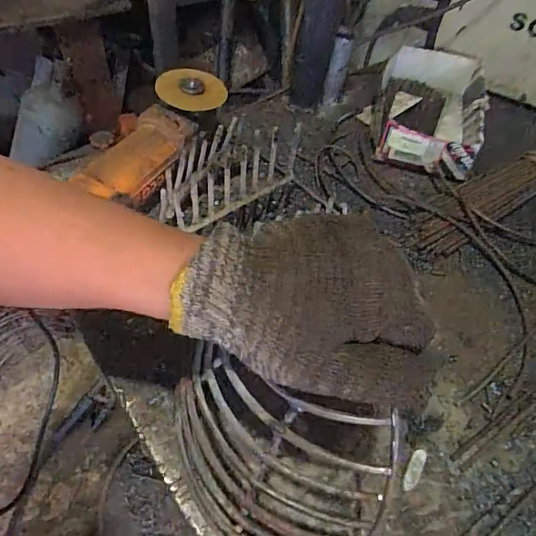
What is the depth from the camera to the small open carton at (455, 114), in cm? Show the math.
Edge pixels: (457, 54), (428, 171)
Real span across the line of sight ≈ 17.9 cm
Span in the image = √((457 - 428)² + (171 - 54)²) = 121 px
Focal length ≈ 460 px
Distance = focal length × real span / span in the image = 460 × 17.9 / 121 = 68.0 cm
